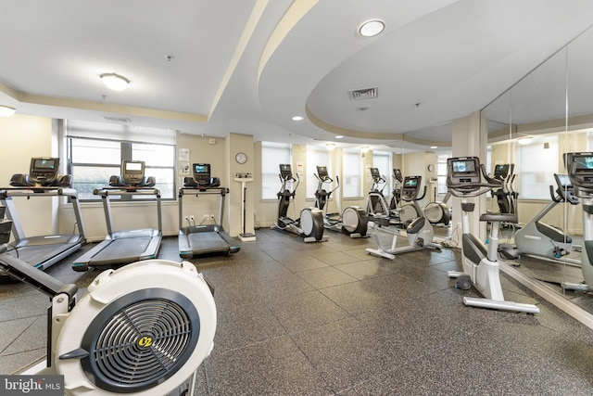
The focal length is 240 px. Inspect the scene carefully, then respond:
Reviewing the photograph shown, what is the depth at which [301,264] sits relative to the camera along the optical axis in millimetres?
3721

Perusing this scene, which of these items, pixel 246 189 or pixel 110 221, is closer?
pixel 110 221

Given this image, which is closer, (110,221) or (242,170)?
(110,221)

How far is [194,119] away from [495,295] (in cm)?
532

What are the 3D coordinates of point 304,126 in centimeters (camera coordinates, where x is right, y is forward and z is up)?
(16, 480, 145)

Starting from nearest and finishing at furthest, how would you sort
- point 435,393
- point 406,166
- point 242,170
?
point 435,393, point 242,170, point 406,166

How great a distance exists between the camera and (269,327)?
204cm

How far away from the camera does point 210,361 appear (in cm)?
165

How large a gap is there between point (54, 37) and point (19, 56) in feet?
2.48

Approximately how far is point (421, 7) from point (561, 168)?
2500 millimetres

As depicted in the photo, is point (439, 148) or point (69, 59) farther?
point (439, 148)

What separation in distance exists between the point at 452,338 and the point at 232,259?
3191 mm

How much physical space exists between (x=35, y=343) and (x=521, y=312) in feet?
13.8

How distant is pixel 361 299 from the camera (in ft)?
8.39

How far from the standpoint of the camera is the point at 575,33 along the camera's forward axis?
2.13 m

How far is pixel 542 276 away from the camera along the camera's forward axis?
9.43 ft

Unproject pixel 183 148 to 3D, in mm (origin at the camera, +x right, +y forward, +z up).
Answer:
(-2750, 5762, 1199)

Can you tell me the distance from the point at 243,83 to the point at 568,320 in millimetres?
4156

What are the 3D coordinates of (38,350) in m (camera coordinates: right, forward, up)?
(-1.93, 1.76, -1.14)

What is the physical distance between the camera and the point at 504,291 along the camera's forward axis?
274 centimetres

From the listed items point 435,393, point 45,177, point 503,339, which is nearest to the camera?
point 435,393

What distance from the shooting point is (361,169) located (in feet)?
27.5

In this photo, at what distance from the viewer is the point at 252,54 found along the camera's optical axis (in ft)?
7.97
